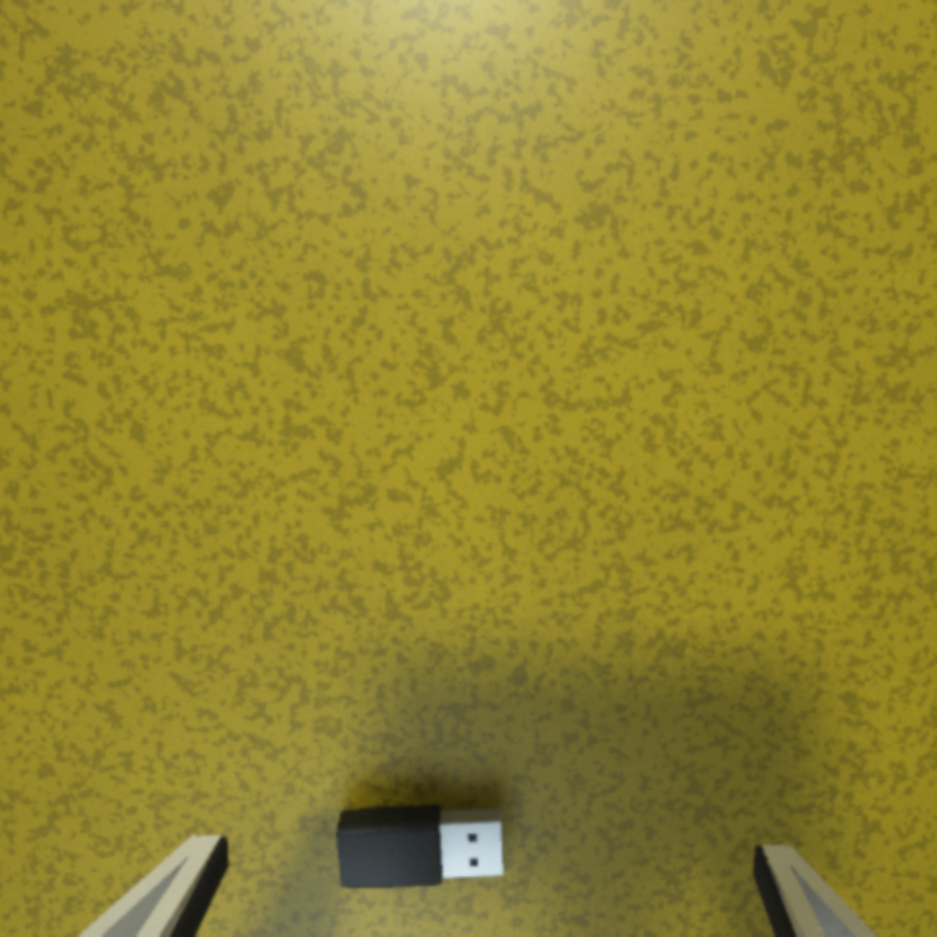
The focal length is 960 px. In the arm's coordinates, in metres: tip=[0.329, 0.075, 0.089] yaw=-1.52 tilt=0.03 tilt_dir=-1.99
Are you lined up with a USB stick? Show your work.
USB stick: pixel (416, 846)
Where the gripper would land: (495, 634)
Offset right in the image: about -0.015 m
Offset up in the image: about -0.039 m
Image right, in the arm's axes = (cos(yaw), sin(yaw)) = (cos(-1.52), sin(-1.52)) = (0.051, -0.999)
Image up, in the arm's axes = (-sin(yaw), cos(yaw)) = (0.999, 0.051)
Move = offset right * image right + offset up * image up = -0.015 * (0.051, -0.999) + (-0.039) * (0.999, 0.051) = (-0.040, 0.013) m
Goal = tip + move = (0.329, 0.075) + (-0.040, 0.013) = (0.289, 0.088) m
Length of the move = sqrt((-0.040)^2 + 0.013^2) = 0.042 m
Lined up (within 0.02 m)? 0.042 >= 0.02, so no
